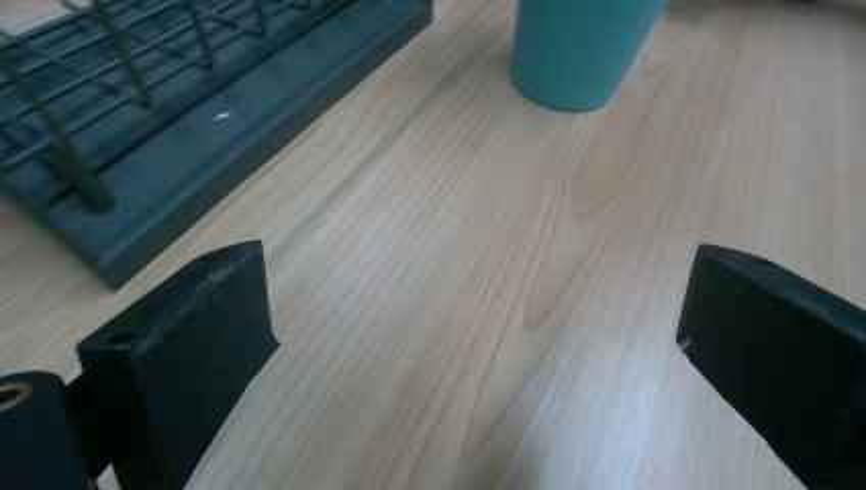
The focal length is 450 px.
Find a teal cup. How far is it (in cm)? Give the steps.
Pixel: (581, 52)
Endpoints: (511, 56), (636, 56)
Span in pixels = 636 − 511 = 125 px
Physical span ≈ 6.0 cm
Depth = focal length × physical span ÷ span in pixels = 450 × 6.0 ÷ 125 = 21.6 cm
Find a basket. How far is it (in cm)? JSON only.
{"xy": [205, 96], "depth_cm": 18.6}
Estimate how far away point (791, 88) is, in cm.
26.1
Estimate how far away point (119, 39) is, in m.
0.129
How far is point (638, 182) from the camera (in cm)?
20.6
